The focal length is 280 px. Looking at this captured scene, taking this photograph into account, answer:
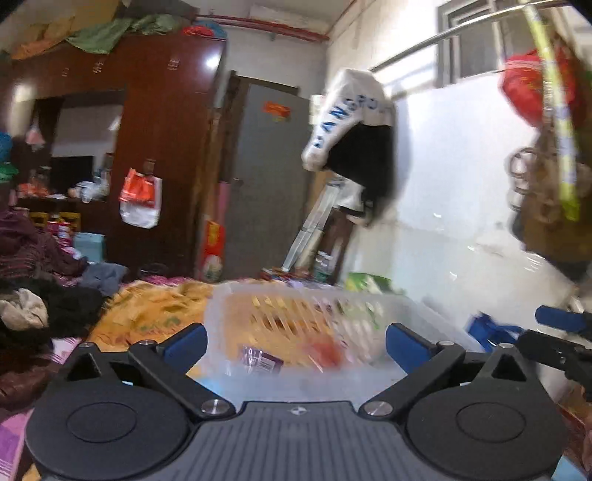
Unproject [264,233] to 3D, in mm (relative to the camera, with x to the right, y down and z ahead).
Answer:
(-308, -302, 2710)

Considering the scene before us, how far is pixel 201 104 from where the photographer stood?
194.4 cm

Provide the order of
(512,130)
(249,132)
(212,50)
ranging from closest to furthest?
1. (512,130)
2. (212,50)
3. (249,132)

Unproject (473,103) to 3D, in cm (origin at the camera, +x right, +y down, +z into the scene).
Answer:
(69.4, -62.7, 77.3)

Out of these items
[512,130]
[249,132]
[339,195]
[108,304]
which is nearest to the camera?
[512,130]

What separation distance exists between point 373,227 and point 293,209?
1.394 meters

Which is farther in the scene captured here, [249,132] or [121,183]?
[249,132]

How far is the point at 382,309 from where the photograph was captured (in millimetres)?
371

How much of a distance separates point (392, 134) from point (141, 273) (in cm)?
215.8

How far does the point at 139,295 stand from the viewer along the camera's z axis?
1012 mm

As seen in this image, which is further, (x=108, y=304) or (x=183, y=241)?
(x=183, y=241)

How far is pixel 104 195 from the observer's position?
1.959 m

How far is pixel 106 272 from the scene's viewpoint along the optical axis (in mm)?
1137

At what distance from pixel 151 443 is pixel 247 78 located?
3.087 meters

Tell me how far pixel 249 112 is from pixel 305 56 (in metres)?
1.015

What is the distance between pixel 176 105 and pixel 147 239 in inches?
46.34

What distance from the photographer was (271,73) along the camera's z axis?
7.944 ft

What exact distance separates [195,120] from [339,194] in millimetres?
1395

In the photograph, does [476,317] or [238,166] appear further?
[238,166]

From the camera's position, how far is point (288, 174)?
2.630 m

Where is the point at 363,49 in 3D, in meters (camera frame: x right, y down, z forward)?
(0.526, -1.670, 1.622)

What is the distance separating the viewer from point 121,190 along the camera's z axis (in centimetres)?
194.7

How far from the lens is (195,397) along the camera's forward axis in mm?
64
